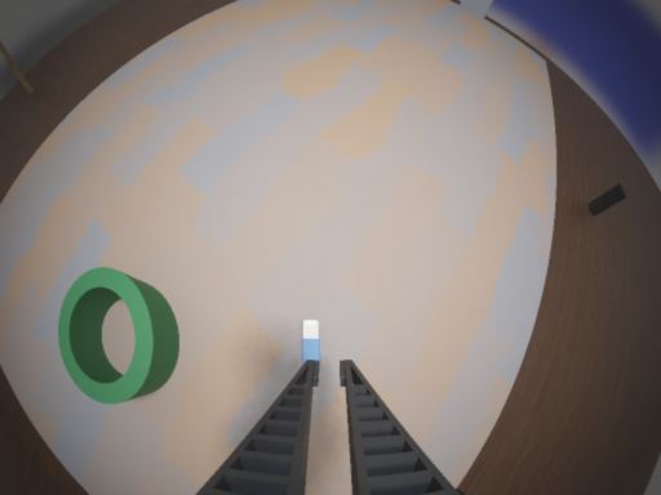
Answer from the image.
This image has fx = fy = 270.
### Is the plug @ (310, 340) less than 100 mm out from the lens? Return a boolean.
False

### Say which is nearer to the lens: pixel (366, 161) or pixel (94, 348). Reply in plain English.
When pixel (366, 161) and pixel (94, 348) are compared by distance to the camera, the closer is pixel (94, 348).

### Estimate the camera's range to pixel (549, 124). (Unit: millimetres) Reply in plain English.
From where the picture was taken, pixel (549, 124) is about 382 mm away.

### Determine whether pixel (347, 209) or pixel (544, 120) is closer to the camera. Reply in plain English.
Of pixel (347, 209) and pixel (544, 120), the lower depth value goes to pixel (347, 209).

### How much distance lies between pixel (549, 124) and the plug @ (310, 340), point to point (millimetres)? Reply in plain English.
Straight-line distance, pixel (549, 124) to the plug @ (310, 340): 595 mm.

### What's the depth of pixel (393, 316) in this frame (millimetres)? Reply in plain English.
In camera coordinates, pixel (393, 316) has a depth of 226 mm.

